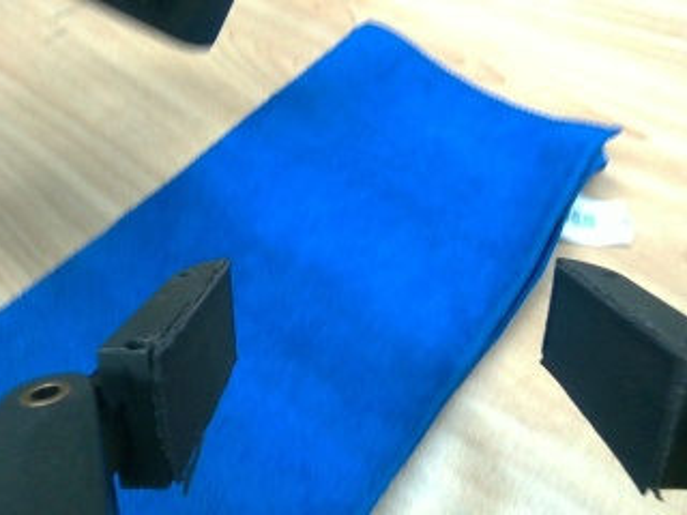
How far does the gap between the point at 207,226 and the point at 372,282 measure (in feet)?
0.240

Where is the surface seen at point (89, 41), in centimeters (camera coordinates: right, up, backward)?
(-15.5, 13.2, -28.5)

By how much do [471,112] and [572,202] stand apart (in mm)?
70

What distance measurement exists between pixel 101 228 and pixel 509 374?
176 millimetres

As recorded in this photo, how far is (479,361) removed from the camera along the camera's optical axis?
157 millimetres

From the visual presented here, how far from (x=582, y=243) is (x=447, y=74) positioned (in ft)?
0.347

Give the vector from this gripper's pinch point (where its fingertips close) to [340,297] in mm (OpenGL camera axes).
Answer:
(-12, -8, -60)

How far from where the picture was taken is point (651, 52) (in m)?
0.241

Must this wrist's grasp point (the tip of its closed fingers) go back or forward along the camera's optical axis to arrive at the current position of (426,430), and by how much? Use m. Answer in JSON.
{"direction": "forward", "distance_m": 0.032}

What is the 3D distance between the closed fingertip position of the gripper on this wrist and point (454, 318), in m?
0.061

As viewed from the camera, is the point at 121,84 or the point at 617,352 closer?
the point at 617,352

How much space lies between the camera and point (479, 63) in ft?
0.807

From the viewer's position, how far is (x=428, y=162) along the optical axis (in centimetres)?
20.5

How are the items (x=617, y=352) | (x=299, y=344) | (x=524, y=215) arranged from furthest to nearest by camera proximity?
1. (x=524, y=215)
2. (x=299, y=344)
3. (x=617, y=352)

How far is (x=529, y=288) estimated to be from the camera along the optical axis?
6.39 inches

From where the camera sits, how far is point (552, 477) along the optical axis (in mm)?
137

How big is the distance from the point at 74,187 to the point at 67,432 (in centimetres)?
19.3

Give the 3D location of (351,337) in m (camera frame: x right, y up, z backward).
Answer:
(0.003, -0.028, -0.163)

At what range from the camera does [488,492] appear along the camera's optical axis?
0.136 metres

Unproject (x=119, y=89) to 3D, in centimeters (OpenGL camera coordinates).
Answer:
(-12.3, 9.3, -25.7)

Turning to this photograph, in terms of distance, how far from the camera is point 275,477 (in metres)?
0.140

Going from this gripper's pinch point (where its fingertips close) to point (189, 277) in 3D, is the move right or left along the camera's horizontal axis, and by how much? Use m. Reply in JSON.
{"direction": "left", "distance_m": 0.041}

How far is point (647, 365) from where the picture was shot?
0.071 meters

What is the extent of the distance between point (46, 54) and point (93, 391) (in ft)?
0.969

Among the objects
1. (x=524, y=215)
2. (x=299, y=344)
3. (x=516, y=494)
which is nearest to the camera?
(x=516, y=494)

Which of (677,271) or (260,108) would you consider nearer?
(677,271)

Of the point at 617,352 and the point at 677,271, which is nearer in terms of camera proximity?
the point at 617,352
